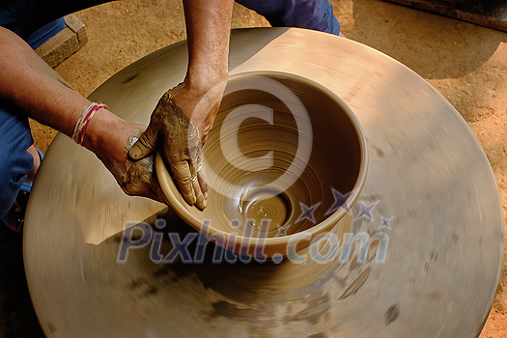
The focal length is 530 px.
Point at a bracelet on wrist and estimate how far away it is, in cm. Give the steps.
Location: (85, 122)
Opposite edges: (74, 140), (100, 102)
Span in pixels = √((100 - 74)² + (140 - 102)²) = 46 px
True span ≈ 6.3 cm
Depth = focal length × true span / span in pixels = 530 × 6.3 / 46 = 72.6 cm
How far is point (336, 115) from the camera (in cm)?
68.6
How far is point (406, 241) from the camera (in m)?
0.688
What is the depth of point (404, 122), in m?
0.765
